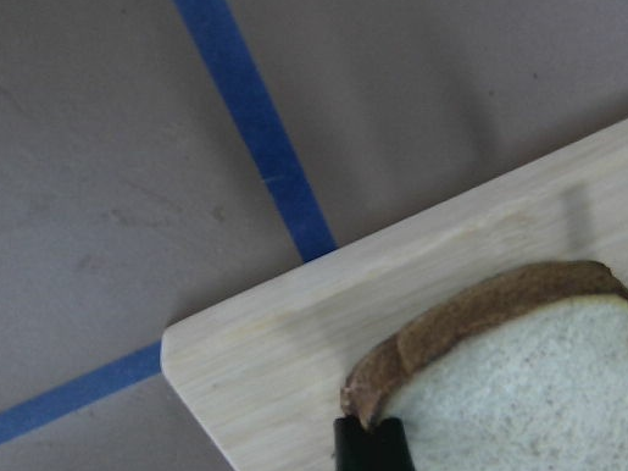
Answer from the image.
the surface at (494, 298) ↔ the surface at (484, 450) distance ... 4.7 cm
viewer distance to the surface at (484, 450) ... 15.4 cm
the surface at (353, 189) z distance from camera ... 14.5 cm
straight-line distance the surface at (527, 35) to the surface at (353, 189) ... 5.5 cm
distance from the surface at (621, 442) to the surface at (87, 225) ... 16.0 cm
